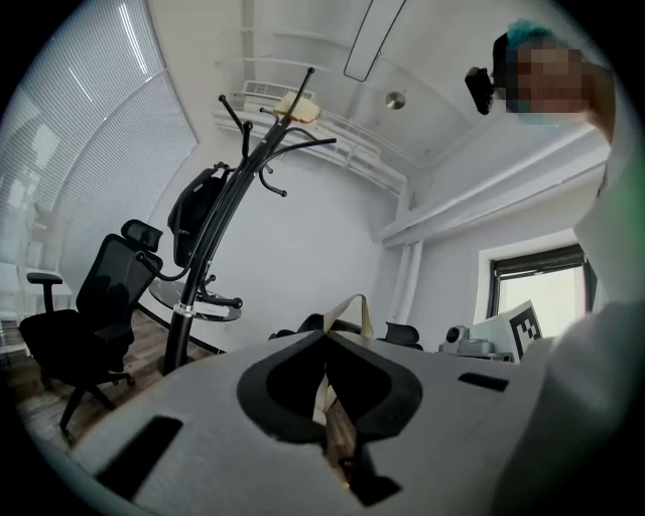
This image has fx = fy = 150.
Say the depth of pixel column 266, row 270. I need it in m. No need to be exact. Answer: 1.6 m
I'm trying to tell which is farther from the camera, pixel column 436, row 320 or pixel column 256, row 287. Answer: Pixel column 256, row 287
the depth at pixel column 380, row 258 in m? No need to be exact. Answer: 1.9 m
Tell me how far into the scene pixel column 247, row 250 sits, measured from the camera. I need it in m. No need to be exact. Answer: 1.6 m
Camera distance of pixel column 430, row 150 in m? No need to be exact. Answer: 1.6 m
